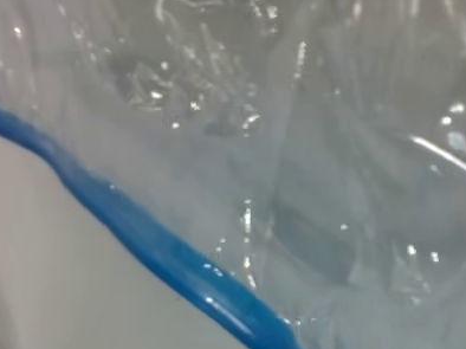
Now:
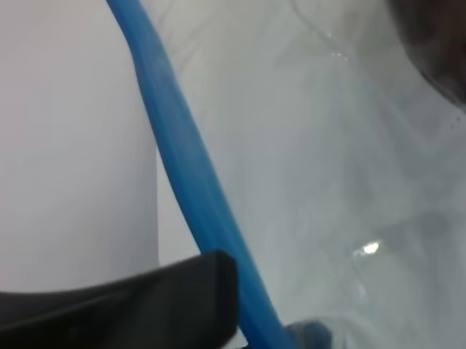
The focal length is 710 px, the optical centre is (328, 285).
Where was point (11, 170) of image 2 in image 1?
out of view
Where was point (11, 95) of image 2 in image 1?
out of view
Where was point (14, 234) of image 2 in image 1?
out of view
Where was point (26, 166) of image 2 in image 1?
out of view
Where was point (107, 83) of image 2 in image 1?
out of view
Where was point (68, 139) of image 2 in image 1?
out of view
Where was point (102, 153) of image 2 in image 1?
out of view
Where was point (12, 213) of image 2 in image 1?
out of view
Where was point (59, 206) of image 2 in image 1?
out of view
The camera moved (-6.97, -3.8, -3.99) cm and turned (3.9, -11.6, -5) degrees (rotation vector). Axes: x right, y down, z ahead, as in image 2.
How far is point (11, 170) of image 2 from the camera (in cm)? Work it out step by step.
In image 1: out of view, so can't triangulate
Depth ≈ 69.2 cm
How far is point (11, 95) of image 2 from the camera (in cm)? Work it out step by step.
In image 1: out of view, so can't triangulate
Depth ≈ 64.3 cm
